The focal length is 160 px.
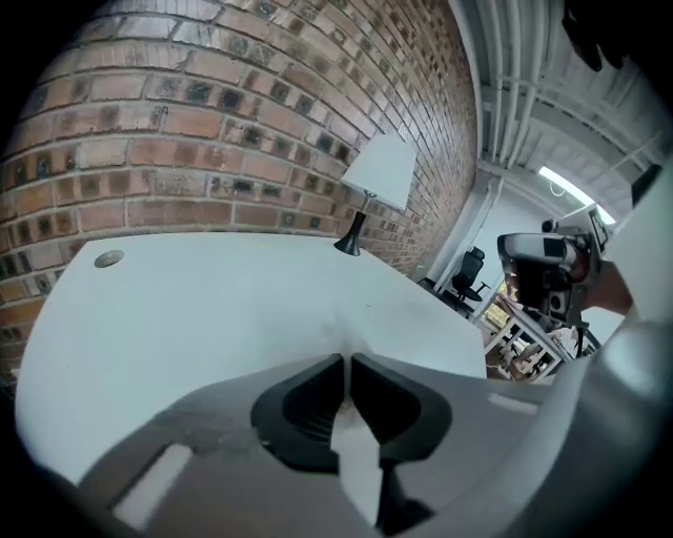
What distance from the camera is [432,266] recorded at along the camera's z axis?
3.128 metres

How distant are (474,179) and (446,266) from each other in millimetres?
1793

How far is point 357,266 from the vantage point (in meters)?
0.445

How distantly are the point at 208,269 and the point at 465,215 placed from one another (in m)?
3.707

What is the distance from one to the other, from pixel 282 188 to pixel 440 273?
11.467ft

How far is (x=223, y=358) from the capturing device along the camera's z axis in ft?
0.394

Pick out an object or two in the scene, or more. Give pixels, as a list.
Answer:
- brick wall [263,106]

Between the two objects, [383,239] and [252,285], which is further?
[383,239]

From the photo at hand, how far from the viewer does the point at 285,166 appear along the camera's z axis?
0.343 m

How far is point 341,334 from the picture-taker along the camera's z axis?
21.0 centimetres

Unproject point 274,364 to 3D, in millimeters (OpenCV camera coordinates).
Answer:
(-68, 90, 140)

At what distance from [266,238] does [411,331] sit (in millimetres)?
402

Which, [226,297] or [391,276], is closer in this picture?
[226,297]

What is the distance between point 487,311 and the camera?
265.8cm

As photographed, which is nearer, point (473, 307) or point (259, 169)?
point (259, 169)

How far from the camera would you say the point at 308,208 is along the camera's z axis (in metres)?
0.468

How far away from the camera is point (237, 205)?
0.320 m

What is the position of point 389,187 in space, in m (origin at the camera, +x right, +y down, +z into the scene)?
(0.122, -0.231, 0.377)
